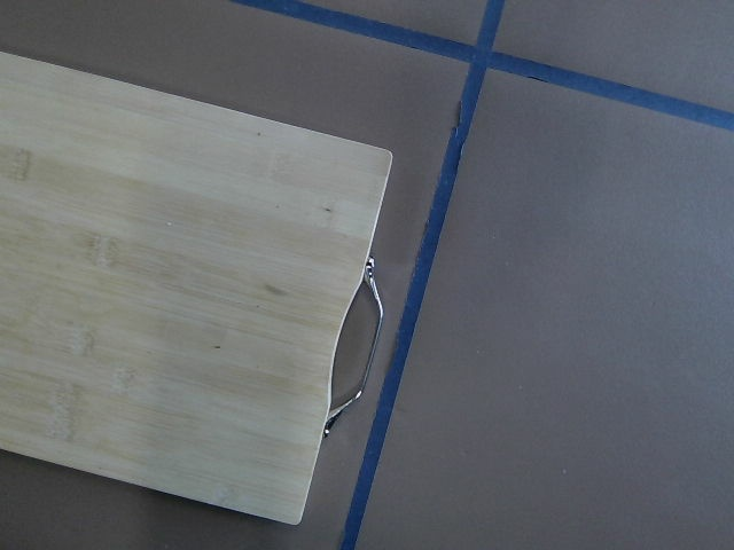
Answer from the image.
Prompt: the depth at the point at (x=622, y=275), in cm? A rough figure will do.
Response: Roughly 33 cm from the viewpoint.

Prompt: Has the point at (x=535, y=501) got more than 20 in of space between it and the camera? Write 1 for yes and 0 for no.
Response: 0

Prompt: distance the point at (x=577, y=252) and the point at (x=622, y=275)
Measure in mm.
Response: Somewhere around 32 mm.

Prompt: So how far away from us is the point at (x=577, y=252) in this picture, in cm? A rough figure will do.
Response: I'd say 33 cm.

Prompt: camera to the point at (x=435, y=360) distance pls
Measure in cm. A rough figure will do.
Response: The point at (x=435, y=360) sits about 34 cm away.

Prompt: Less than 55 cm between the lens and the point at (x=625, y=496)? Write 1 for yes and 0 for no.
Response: 1

